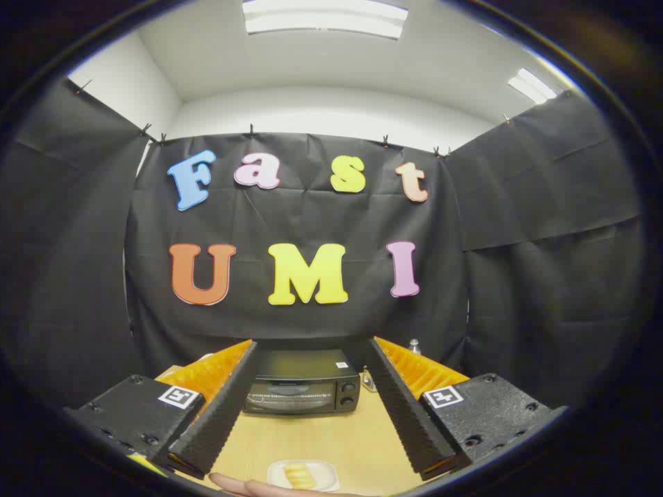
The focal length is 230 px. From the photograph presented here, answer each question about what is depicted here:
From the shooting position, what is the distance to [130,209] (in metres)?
0.805

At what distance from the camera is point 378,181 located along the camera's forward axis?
1231 millimetres

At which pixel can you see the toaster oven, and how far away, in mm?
(302,388), 471 mm

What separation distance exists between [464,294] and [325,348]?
0.815 m

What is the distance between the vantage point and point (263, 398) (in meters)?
0.456

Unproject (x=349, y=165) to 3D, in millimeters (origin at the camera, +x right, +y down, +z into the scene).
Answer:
(106, -547, 1217)

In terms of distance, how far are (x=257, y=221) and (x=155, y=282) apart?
594 millimetres

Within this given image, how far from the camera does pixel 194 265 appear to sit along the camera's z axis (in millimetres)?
876

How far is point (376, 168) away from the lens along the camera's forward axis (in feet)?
4.134

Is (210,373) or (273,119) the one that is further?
(273,119)

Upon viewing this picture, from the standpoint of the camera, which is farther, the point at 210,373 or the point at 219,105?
the point at 219,105

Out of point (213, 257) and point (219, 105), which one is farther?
point (219, 105)

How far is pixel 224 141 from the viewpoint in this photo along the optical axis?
1.095 metres

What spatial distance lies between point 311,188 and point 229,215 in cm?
44.1

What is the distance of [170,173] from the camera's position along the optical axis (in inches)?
37.88

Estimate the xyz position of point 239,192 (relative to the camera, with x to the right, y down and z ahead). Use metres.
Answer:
(-0.454, -0.327, 1.033)

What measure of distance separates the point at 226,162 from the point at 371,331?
48.76 inches

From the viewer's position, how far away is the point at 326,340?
0.890 meters
